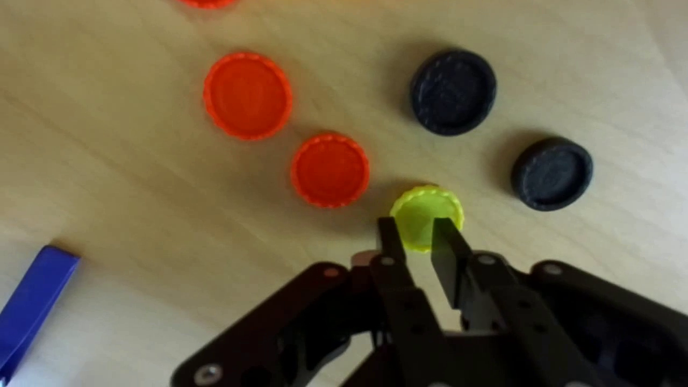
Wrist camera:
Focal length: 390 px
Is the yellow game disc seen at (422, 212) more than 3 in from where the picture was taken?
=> Yes.
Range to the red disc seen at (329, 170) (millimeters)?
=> 160 mm.
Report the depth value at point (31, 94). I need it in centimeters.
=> 15 cm.
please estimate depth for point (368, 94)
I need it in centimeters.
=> 15 cm.
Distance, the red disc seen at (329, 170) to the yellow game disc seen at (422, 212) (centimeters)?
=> 4 cm.
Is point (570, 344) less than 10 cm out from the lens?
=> Yes.
